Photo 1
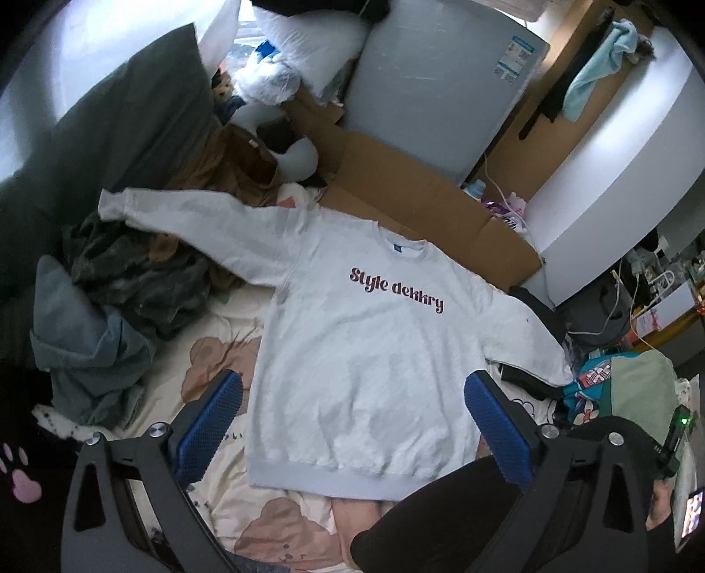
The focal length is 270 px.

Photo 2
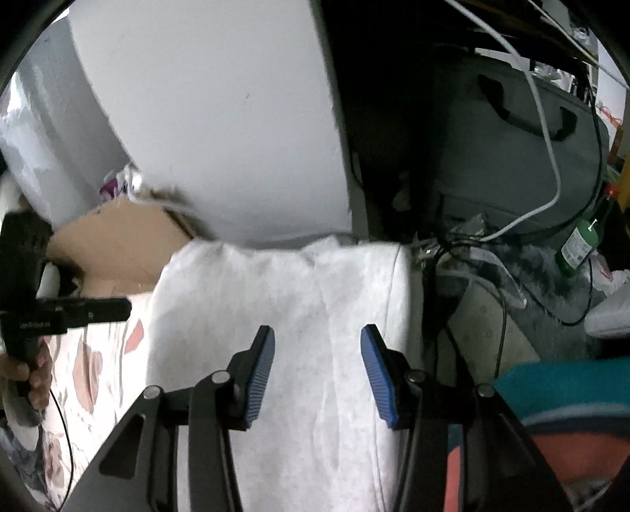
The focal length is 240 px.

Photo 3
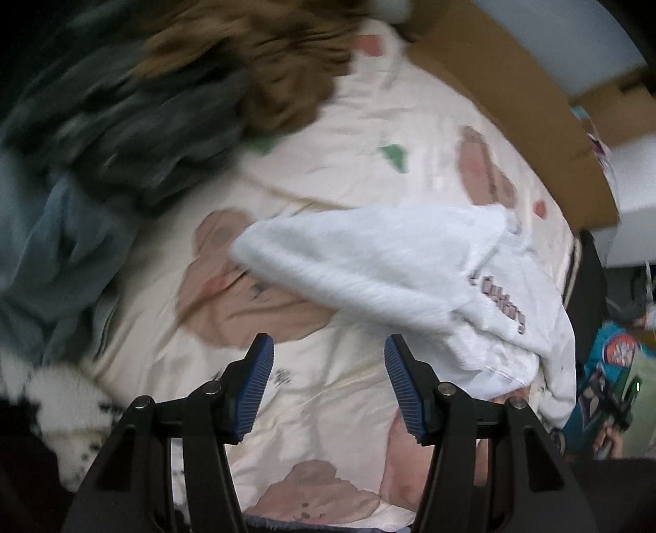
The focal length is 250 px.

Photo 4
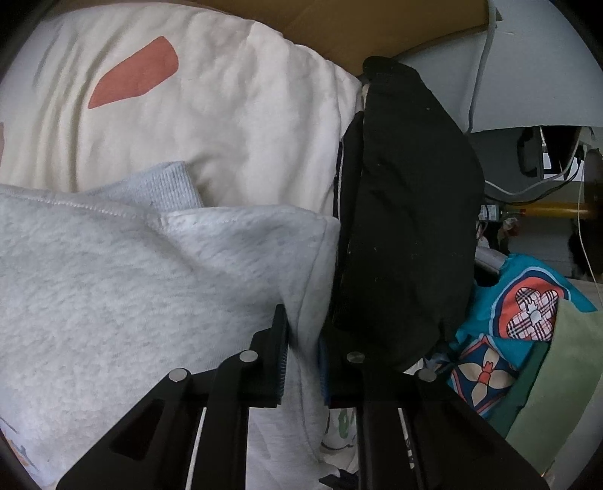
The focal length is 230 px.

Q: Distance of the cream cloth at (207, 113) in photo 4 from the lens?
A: I'd say 14.9 cm.
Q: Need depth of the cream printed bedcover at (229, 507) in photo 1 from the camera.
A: Depth: 32.0 cm.
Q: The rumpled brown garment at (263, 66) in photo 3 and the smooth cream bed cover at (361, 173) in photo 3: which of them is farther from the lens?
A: My answer is the smooth cream bed cover.
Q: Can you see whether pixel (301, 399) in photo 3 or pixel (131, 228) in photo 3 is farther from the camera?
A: Pixel (301, 399) in photo 3, by depth.
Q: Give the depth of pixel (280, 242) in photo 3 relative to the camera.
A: Close to 24.7 cm.
